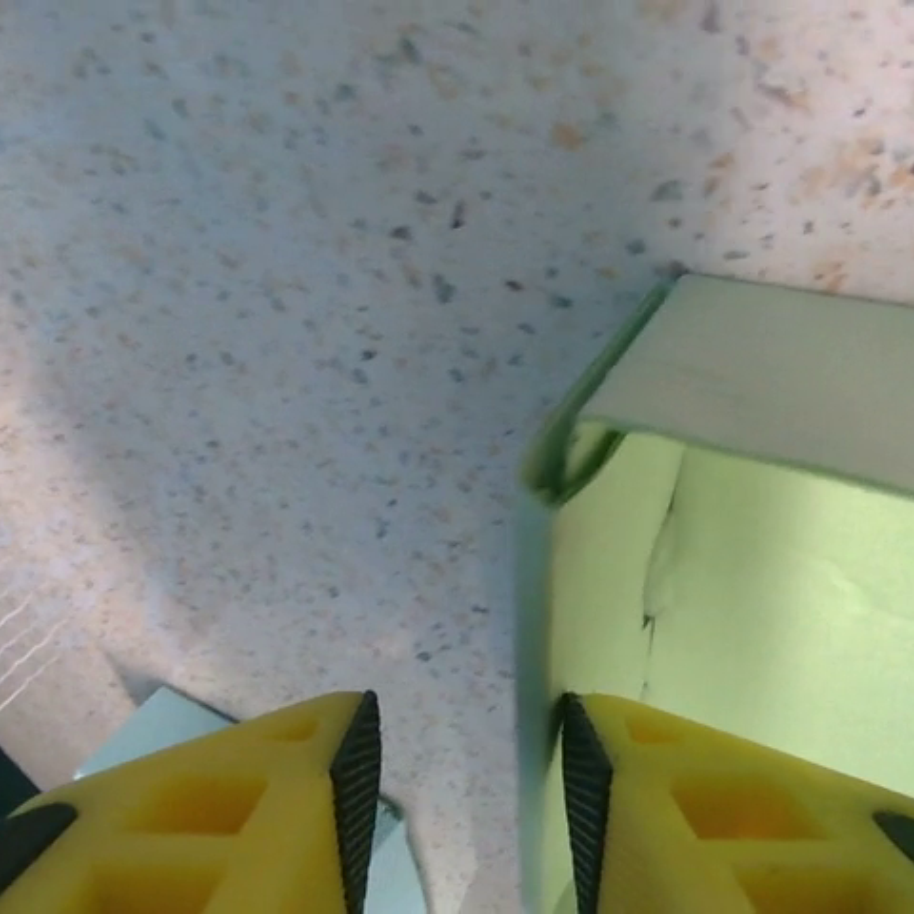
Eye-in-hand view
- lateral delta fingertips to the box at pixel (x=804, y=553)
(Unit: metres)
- right 0.048 m
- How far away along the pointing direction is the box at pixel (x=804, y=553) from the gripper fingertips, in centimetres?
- 2.2 cm
